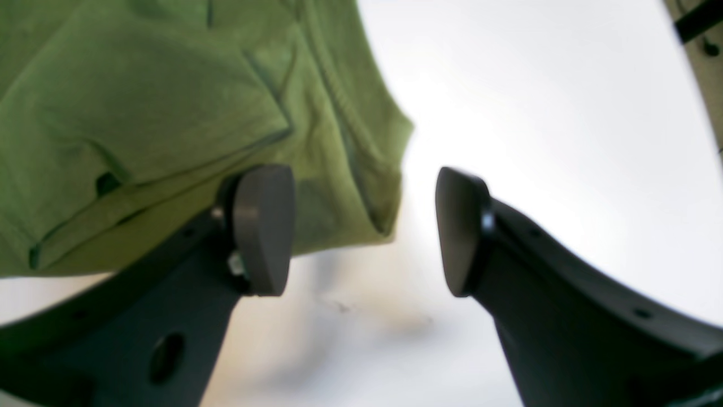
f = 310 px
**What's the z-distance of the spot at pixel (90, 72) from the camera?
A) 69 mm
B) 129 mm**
B) 129 mm

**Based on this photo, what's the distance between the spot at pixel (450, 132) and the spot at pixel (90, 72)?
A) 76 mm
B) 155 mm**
B) 155 mm

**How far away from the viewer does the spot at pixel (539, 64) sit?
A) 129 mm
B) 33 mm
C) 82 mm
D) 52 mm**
A) 129 mm

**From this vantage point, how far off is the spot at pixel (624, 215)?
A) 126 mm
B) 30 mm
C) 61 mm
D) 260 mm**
A) 126 mm

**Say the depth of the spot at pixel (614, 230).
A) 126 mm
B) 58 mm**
A) 126 mm

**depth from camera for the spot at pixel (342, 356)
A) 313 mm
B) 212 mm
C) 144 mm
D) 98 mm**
C) 144 mm

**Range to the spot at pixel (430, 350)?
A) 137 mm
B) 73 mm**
A) 137 mm

